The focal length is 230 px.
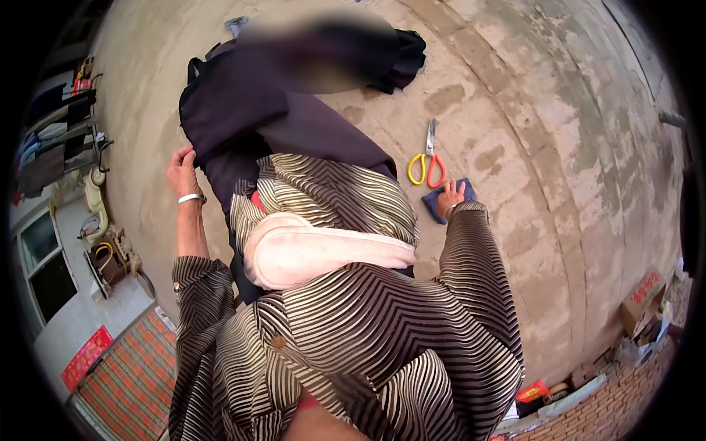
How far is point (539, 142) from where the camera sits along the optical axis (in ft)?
1.767

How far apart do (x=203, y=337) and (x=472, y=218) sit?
46.8 cm

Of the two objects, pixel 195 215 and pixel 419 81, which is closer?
pixel 195 215

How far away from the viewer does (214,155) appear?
0.332 metres

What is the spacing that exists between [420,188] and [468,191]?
165 millimetres

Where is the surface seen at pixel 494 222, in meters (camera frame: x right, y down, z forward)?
(0.507, 0.002, 0.707)

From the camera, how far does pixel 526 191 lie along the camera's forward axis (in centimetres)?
61.2

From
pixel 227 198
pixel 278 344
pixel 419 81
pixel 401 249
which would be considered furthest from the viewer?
pixel 419 81

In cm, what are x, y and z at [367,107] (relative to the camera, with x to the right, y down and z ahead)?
(4.3, -36.6, 66.1)

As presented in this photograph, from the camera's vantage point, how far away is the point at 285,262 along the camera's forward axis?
0.846 feet

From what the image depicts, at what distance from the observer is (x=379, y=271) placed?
0.241 m

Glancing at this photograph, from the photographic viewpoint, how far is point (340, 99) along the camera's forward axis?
0.673 meters

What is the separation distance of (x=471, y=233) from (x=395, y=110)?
49.6cm

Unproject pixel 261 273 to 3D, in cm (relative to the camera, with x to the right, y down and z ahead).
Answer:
(-11.7, 6.5, 26.2)

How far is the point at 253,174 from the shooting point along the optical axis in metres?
0.362

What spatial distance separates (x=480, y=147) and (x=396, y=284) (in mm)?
622

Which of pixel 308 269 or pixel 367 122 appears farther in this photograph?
pixel 367 122

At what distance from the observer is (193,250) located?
0.311 m

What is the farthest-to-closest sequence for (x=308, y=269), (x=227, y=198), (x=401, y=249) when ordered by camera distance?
(x=227, y=198) > (x=401, y=249) > (x=308, y=269)

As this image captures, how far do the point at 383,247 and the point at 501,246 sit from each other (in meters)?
0.655

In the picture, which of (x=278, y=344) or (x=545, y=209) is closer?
(x=278, y=344)

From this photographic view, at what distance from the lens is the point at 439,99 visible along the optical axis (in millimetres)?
598

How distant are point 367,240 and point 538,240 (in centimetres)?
82.2
